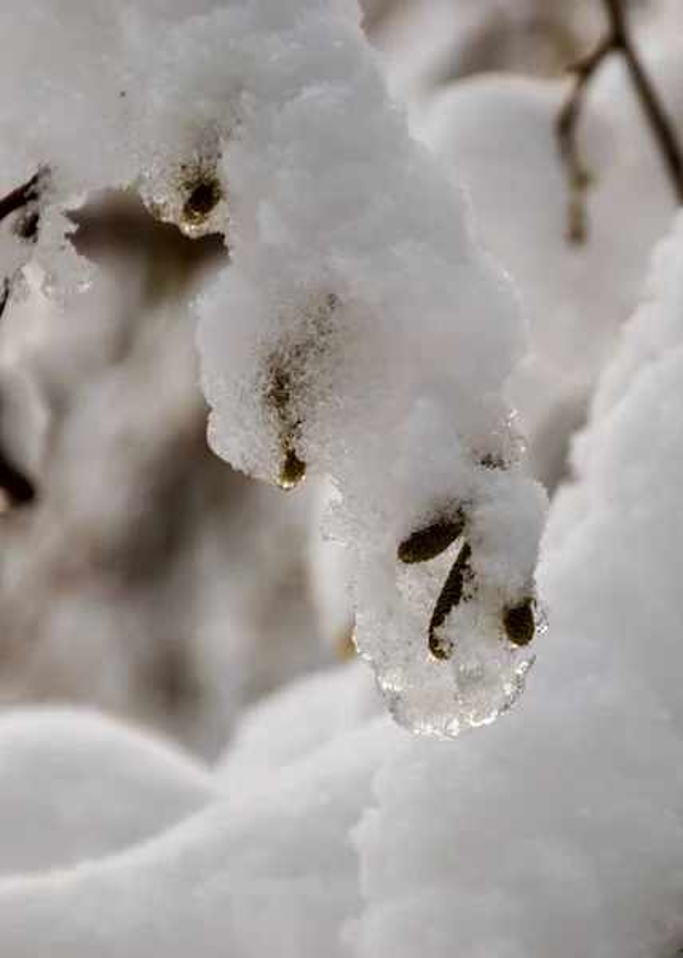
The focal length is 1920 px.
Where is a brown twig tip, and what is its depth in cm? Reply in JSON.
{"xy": [449, 602], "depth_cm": 34.6}
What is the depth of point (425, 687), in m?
0.356
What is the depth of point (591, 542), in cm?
43.2
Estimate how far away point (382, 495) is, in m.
0.356
